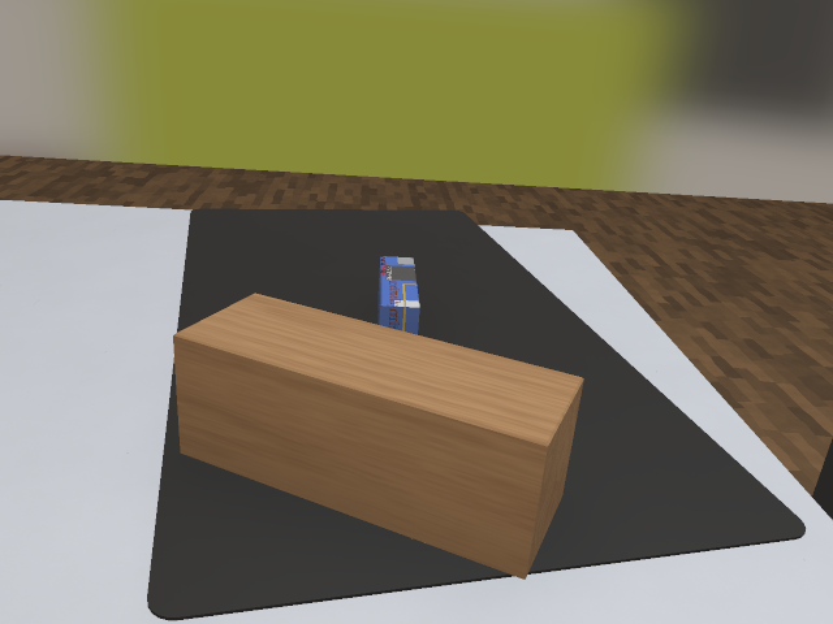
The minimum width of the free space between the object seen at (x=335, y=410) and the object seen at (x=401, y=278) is 7.9 cm.
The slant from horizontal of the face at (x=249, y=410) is 90°.
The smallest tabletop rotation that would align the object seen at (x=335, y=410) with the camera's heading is 67°.
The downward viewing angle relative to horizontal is 23°.
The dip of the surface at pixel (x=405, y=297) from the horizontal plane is 0°.
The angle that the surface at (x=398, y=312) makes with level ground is 88°.
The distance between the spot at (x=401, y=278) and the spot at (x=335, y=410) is 18.5 cm.
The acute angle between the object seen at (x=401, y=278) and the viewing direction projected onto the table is 4°.
